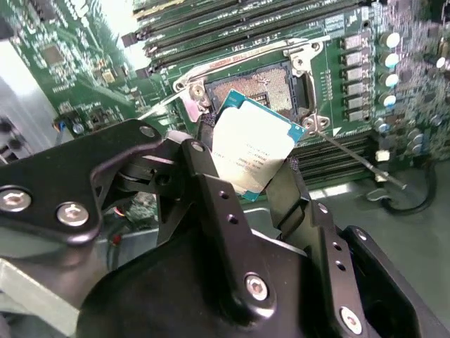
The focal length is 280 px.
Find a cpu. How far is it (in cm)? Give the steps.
Pixel: (254, 150)
Edges: (213, 128), (281, 166)
Apparent span = sqrt((281 - 213)**2 + (166 - 128)**2) = 78 px
Physical span ~ 4.3 cm
Distance = focal length * physical span / apparent span = 280 * 4.3 / 78 = 15.4 cm
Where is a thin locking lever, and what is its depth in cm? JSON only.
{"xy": [351, 151], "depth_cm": 21.9}
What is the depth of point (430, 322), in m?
0.082
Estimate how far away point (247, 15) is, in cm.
16.7
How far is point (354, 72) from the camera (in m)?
0.181
